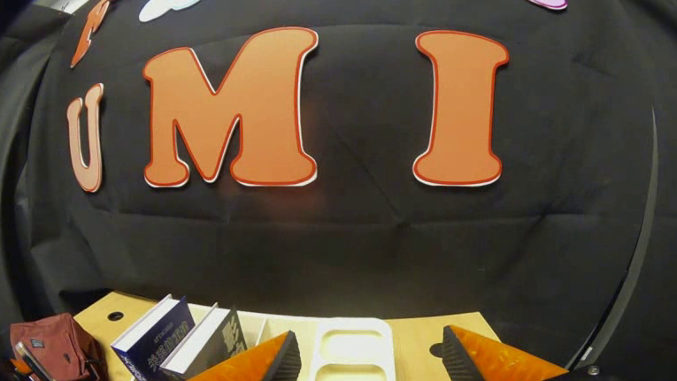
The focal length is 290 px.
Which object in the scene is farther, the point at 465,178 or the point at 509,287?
the point at 509,287

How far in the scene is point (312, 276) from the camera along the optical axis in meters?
0.54

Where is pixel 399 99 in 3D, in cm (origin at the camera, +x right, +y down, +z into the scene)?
(9.6, -16.9, 43.2)

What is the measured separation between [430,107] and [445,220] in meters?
0.23

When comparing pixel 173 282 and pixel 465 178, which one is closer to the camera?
pixel 465 178

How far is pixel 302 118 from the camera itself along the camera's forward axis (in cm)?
44.4

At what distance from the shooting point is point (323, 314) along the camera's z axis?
1.920 ft

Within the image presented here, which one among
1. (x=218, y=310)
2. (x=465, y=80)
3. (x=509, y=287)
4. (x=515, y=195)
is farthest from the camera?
(x=509, y=287)

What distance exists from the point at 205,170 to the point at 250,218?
13.1 centimetres

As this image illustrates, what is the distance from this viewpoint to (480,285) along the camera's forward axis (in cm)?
55.0

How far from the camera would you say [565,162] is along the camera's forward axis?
44.9 cm

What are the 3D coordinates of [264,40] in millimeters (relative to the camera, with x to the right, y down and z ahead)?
(-132, -297, 417)

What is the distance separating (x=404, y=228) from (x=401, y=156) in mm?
147

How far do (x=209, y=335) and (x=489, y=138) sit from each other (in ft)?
1.77

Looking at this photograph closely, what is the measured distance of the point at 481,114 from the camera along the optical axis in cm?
42.9

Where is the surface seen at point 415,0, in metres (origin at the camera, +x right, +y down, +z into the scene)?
(0.128, -0.395, 0.390)

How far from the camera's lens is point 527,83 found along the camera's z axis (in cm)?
40.9

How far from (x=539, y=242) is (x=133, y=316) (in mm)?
1051

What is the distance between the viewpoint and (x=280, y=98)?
0.44 metres

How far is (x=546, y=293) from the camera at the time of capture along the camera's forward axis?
0.53 metres

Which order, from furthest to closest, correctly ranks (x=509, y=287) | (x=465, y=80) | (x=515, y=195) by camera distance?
(x=509, y=287) > (x=515, y=195) > (x=465, y=80)

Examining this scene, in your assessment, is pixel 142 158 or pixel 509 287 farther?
pixel 509 287

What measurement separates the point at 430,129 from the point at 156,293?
2.605 ft
